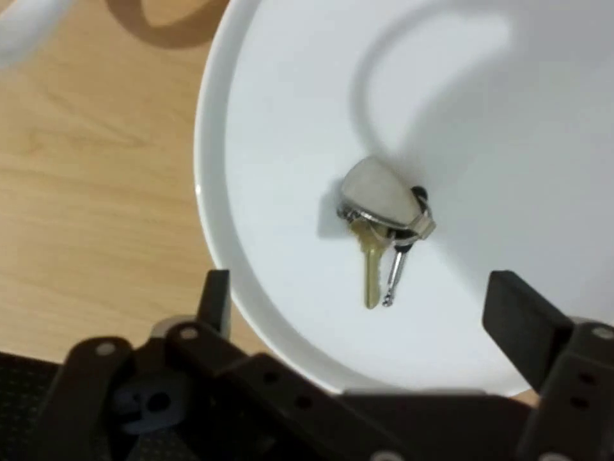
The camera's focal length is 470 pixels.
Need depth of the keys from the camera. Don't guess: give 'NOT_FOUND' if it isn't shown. 21 cm
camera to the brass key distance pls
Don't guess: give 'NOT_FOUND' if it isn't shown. 23 cm
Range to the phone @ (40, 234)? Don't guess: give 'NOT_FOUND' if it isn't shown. NOT_FOUND
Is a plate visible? yep
